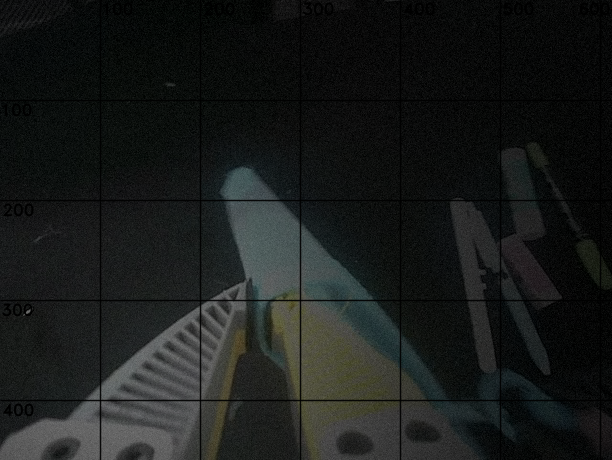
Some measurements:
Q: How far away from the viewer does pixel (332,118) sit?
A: 44.2 centimetres
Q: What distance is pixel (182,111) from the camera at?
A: 45.9 centimetres
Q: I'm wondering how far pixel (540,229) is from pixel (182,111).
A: 36.0 centimetres
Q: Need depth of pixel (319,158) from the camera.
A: 42.2 centimetres
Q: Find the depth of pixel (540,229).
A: 37.0 centimetres
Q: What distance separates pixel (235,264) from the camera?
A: 37.7 centimetres
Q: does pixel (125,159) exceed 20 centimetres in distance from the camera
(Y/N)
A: Y
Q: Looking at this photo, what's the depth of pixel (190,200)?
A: 41.0 centimetres
